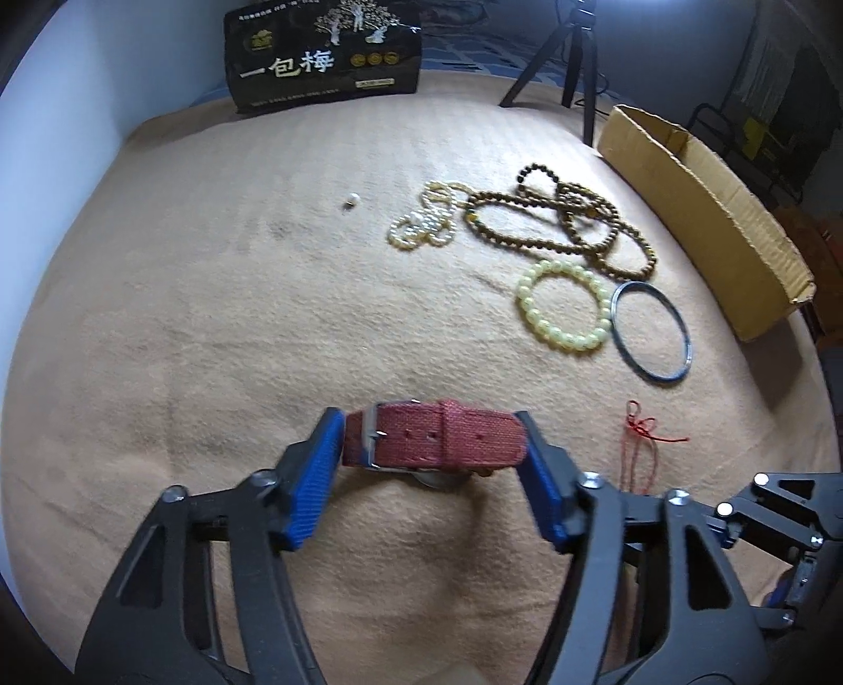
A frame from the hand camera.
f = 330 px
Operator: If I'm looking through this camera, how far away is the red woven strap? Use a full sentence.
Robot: The red woven strap is at a depth of 8.4 centimeters.
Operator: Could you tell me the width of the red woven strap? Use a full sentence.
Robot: From the image, the width of the red woven strap is estimated at 2.0 centimeters.
